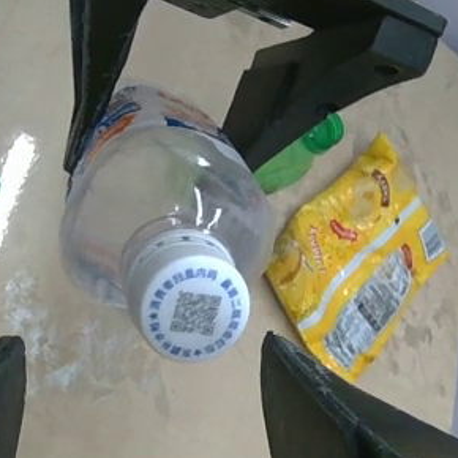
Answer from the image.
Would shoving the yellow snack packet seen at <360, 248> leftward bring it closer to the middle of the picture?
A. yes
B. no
A
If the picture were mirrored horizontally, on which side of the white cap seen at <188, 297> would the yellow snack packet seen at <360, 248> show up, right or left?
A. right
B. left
B
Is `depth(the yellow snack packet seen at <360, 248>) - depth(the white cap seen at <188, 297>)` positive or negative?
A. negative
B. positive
B
